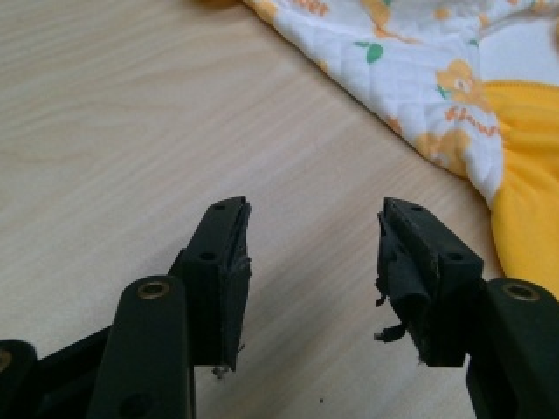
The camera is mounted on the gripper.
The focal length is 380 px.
Prompt: How much distance separates the camera from the point at (212, 292)? Give it in inches. Round it. Answer in JSON.
Response: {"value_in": 3}

Prompt: Could you check which is nearer to the camera, the point at (554, 30) or the point at (254, 199)? Answer in JSON.
Response: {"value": "point at (254, 199)"}

Prompt: From the camera, how far is the point at (449, 191)? Give it in inches. Round it. Answer in JSON.
Response: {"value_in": 6}

Prompt: Is the point at (393, 154) less than 7.8 inches away from where the picture was taken? Answer in JSON.
Response: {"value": true}

Prompt: Compute the depth of the point at (133, 60) in camera coordinates. Give it in inches. Round it. Answer in JSON.
Response: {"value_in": 6}

Prompt: Find the depth of the point at (442, 164). Give it in inches. Round it. Answer in JSON.
Response: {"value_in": 6}

